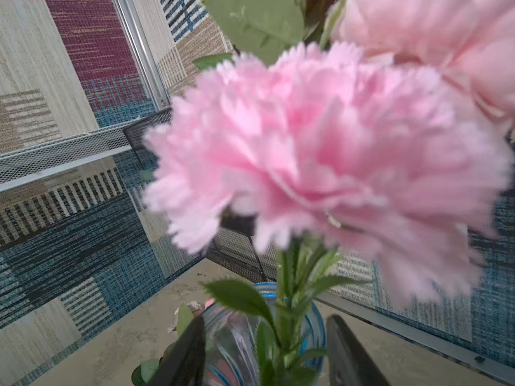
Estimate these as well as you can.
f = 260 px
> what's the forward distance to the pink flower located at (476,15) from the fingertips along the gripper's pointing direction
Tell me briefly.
I'd say 13 mm.
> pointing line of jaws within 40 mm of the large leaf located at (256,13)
no
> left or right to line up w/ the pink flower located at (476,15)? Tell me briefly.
Right, judging by the image.
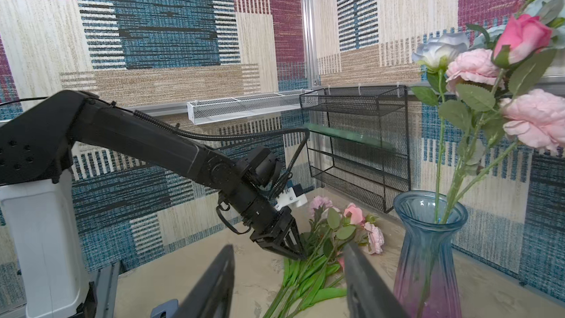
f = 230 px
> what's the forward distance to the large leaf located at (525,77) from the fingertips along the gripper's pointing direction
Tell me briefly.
I'd say 222 mm.
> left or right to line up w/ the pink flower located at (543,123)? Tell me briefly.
Right, judging by the image.
